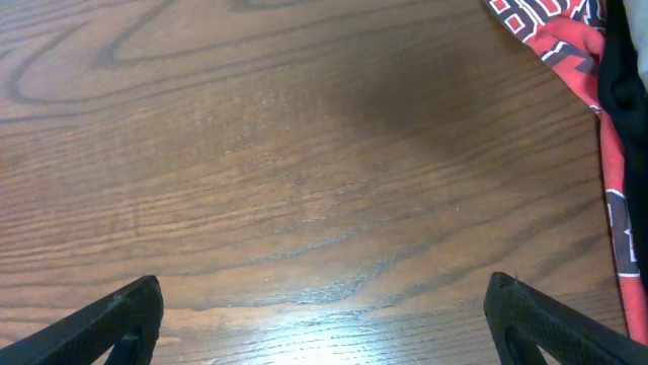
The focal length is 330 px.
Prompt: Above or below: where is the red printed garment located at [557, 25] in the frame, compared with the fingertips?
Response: above

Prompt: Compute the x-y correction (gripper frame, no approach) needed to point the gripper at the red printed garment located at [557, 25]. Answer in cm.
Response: 14.2 cm right; 7.5 cm up

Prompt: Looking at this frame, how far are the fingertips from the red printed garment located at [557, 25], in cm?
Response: roughly 21.7 cm

